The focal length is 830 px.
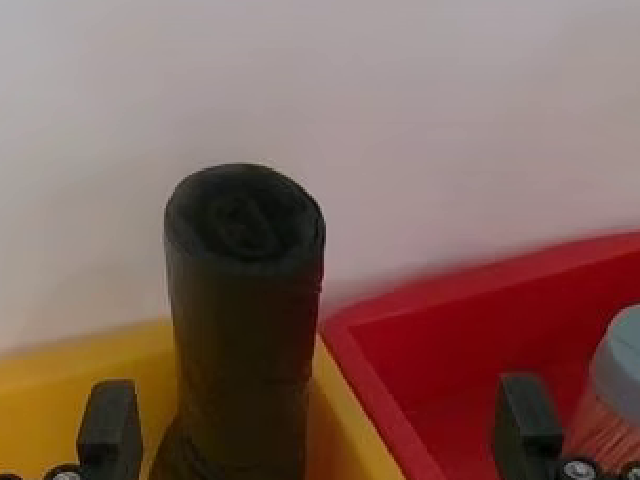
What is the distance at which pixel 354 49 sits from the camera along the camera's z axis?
0.287 meters

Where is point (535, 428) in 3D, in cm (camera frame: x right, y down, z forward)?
(4.2, 3.7, 16.0)

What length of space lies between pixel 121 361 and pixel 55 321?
0.029 meters

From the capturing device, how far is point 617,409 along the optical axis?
31.0 centimetres

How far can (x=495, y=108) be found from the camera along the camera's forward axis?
1.073 ft

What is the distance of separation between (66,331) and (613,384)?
0.207 m

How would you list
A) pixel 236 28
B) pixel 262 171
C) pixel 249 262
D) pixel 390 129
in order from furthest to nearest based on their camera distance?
pixel 390 129 > pixel 236 28 > pixel 262 171 > pixel 249 262

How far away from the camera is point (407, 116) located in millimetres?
313

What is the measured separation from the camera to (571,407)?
392mm

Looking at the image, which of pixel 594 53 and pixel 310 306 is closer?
pixel 310 306

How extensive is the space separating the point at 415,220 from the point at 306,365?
0.121 meters

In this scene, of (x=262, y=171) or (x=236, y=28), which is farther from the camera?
(x=236, y=28)

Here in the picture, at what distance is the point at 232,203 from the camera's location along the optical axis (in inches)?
8.93

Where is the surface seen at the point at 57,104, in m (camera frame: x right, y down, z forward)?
(-0.081, -0.041, 0.258)

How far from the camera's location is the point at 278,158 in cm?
30.2

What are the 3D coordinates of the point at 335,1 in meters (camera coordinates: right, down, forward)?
(0.005, -0.075, 0.273)

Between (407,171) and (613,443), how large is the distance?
0.133 meters

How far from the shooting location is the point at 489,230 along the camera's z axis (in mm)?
369

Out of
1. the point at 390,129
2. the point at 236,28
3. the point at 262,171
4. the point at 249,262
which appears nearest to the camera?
the point at 249,262

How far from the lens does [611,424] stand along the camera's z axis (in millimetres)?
315

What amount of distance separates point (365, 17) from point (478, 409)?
196 mm

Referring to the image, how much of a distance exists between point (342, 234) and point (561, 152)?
10.0cm
